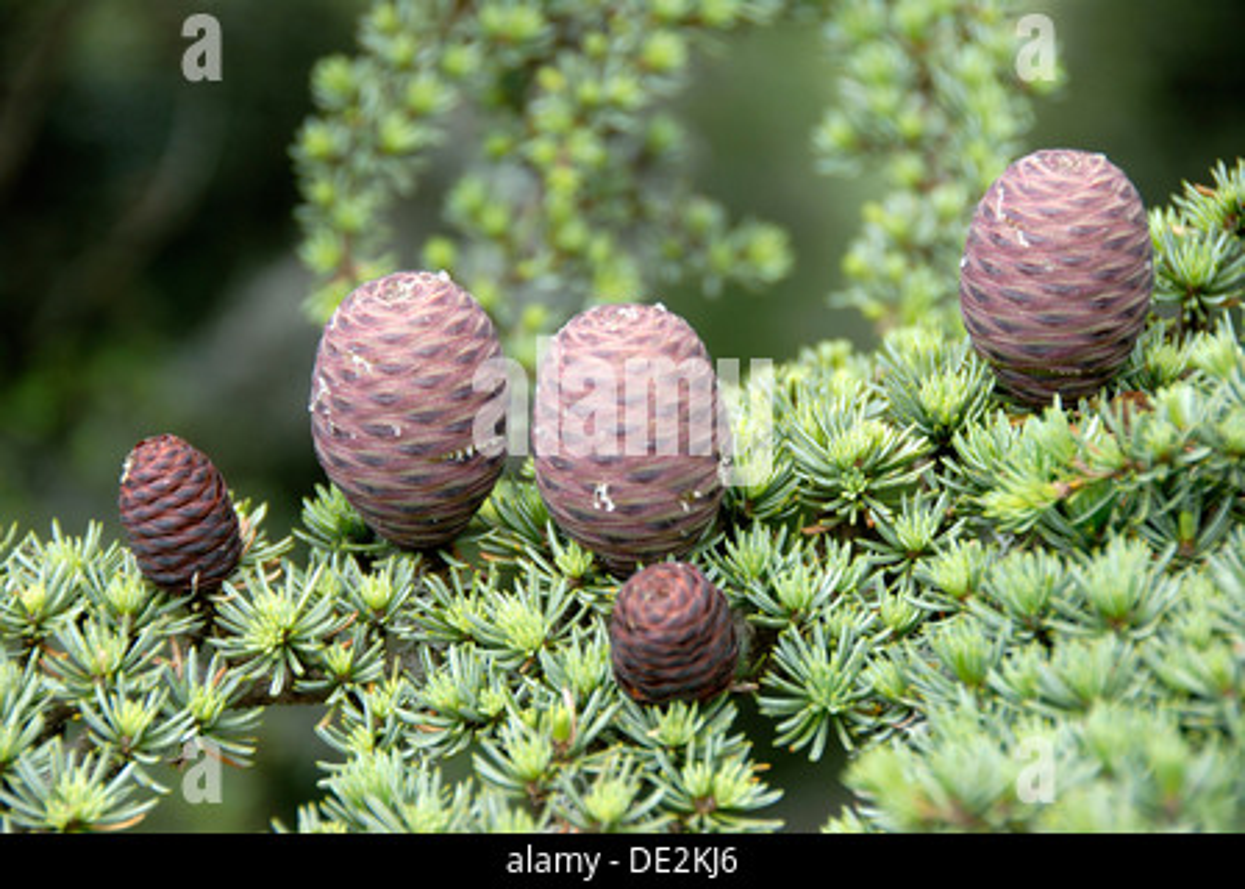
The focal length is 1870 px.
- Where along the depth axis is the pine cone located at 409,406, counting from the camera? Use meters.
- ~0.556 meters
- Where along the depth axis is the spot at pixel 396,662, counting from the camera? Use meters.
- ~0.561 meters
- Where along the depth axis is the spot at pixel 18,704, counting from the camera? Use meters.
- ~0.531 meters
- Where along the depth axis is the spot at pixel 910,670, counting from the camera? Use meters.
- ~0.513 meters
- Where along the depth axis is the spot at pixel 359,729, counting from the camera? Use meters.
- ~0.532 meters
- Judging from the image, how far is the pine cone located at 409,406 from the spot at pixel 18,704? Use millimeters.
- ~140 millimeters
